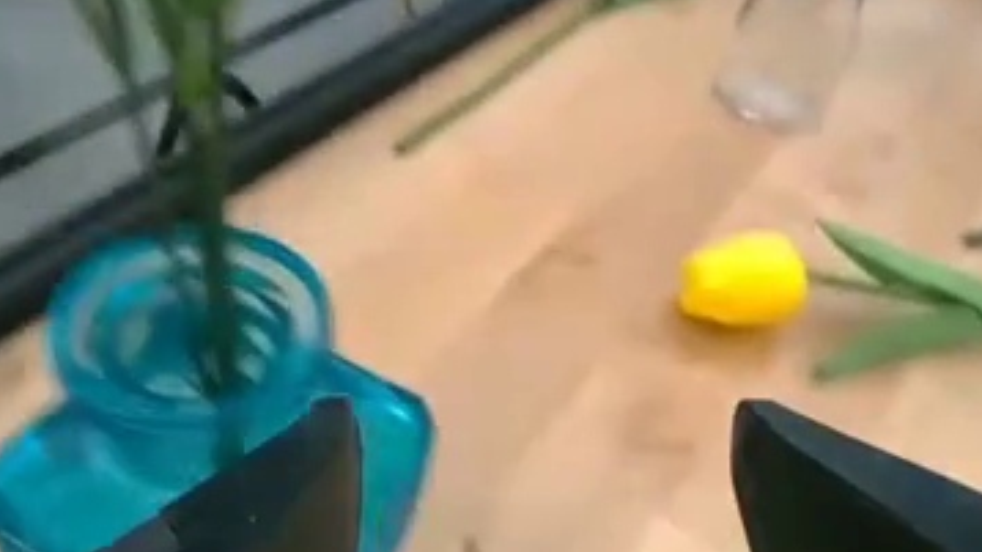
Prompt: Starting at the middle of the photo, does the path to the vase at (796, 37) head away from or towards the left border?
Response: away from

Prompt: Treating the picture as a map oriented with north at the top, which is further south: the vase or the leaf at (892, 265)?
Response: the leaf

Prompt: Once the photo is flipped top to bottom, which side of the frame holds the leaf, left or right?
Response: right

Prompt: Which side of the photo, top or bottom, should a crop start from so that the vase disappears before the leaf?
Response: top

